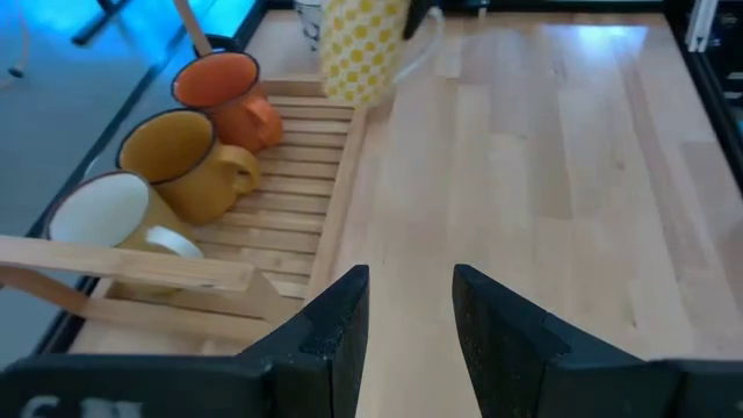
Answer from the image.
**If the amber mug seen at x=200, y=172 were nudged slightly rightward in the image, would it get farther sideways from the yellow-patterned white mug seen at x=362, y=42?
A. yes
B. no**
B

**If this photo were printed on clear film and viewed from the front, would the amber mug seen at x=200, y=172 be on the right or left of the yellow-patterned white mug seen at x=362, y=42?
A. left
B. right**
A

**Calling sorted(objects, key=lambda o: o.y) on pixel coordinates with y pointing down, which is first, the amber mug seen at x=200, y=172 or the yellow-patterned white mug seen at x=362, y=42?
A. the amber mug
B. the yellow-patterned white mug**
B

